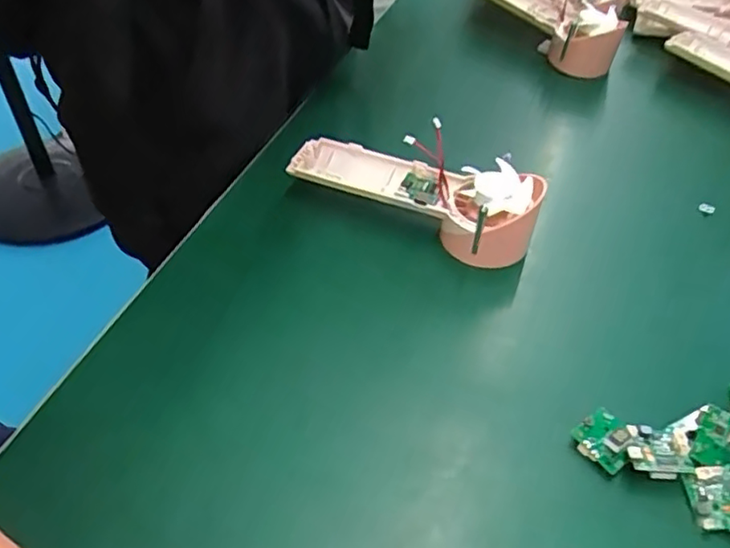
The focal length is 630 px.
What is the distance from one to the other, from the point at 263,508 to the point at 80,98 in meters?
0.31

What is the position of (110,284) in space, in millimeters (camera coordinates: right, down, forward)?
(-619, 25, 1572)

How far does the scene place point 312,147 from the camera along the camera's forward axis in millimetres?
456

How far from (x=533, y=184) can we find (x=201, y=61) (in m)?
0.23

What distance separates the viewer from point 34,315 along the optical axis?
5.094 feet

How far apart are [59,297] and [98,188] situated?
1.16 meters

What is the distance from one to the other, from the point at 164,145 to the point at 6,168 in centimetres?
120.3

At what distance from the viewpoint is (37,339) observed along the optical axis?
1.57m

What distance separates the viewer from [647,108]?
0.58 m

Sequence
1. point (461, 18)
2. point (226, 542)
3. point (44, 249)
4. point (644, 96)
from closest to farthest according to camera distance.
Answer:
point (226, 542) < point (644, 96) < point (461, 18) < point (44, 249)

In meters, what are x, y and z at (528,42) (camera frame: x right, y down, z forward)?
(0.167, -0.235, 0.636)

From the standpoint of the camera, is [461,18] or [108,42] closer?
[108,42]

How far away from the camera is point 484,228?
404 millimetres

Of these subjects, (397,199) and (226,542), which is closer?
(226,542)

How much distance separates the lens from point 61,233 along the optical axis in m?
1.53

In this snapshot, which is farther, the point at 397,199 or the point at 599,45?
the point at 599,45

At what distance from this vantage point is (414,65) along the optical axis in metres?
0.80

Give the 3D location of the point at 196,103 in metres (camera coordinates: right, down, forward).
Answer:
(-0.113, -0.115, 0.430)

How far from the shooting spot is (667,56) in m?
0.63

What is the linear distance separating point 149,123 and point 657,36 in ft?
1.87

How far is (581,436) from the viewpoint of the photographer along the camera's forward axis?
0.33 meters

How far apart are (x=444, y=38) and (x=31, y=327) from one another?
127.6 centimetres

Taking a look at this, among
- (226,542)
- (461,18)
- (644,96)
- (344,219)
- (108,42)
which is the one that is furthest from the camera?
(461,18)
